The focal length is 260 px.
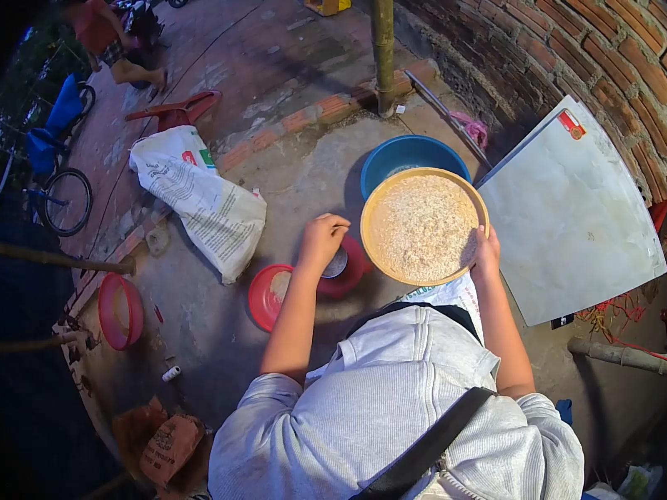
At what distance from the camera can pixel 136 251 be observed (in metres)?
1.17

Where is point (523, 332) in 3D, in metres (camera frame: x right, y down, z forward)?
(0.771, 0.345, 0.803)

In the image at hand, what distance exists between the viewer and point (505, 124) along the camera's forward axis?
2.589 ft

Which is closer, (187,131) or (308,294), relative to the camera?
(308,294)

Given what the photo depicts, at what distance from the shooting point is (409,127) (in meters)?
1.03

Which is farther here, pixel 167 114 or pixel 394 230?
pixel 167 114

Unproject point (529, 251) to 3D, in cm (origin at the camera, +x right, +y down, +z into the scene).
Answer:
(68.8, 0.8, 71.3)

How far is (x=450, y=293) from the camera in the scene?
0.80 meters

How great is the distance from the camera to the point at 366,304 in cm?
93.5

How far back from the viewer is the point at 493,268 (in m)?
0.39

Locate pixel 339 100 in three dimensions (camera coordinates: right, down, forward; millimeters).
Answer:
(15, -683, 1037)

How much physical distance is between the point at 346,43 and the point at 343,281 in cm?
136.8

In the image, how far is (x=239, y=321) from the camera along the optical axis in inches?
40.99

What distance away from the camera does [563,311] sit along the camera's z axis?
62.0cm

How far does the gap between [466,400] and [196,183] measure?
1.11 m

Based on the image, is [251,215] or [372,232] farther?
[251,215]

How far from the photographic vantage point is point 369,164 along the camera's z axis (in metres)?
0.90

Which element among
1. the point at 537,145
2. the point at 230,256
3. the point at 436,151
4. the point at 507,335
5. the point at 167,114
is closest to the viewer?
the point at 507,335

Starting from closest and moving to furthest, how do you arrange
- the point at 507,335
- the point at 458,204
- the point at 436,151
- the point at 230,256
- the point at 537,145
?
the point at 507,335, the point at 458,204, the point at 537,145, the point at 436,151, the point at 230,256

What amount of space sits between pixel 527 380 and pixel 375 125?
112.4cm

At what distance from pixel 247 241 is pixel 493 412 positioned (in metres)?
1.00

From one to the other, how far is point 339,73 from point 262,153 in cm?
63.3

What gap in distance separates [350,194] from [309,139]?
340 mm
